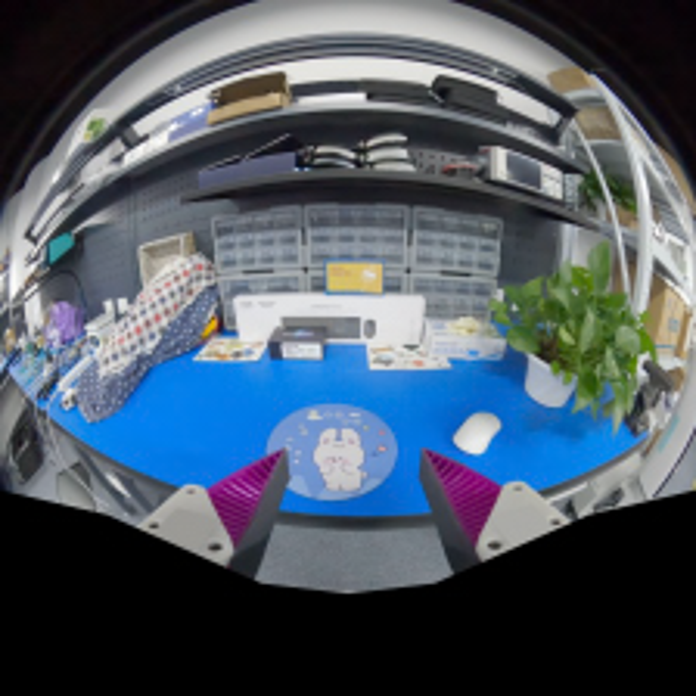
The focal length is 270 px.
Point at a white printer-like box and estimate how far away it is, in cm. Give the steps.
Pixel: (324, 315)
Endpoints: (237, 316), (423, 322)
Apparent size = sqrt((423 - 237)**2 + (322 - 316)**2) = 186 px
Real size ~ 52.8 cm
Distance from the camera = focal length * real size / apparent size = 270 * 52.8 / 186 = 76.6 cm
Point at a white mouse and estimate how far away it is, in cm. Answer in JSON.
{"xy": [476, 433], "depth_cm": 40.0}
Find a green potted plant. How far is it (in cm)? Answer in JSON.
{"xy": [579, 324], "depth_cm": 35.2}
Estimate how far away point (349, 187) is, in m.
0.756
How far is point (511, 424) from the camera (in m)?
0.448
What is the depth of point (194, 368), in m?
0.645
